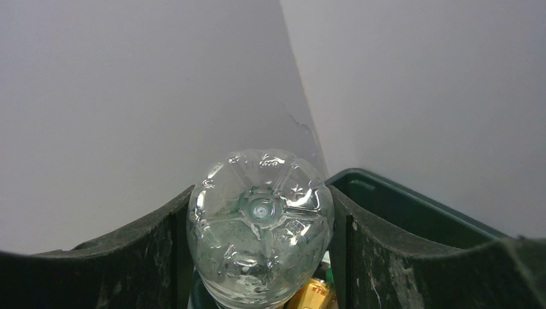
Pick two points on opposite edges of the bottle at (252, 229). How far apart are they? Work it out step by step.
Actual size ≈ 5.8 cm
Endpoints: (187, 229), (332, 229)
Apparent size = 332 − 187 = 145 px
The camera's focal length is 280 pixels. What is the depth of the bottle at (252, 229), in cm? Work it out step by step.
Distance from the camera = focal length × actual size ÷ apparent size = 280 × 5.8 ÷ 145 = 11.2 cm
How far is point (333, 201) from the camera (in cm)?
12.1
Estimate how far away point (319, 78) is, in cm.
37.9
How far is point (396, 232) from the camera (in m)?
0.086
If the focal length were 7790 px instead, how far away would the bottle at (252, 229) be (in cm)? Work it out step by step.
Distance from the camera = focal length × actual size ÷ apparent size = 7790 × 5.8 ÷ 145 = 311.6 cm
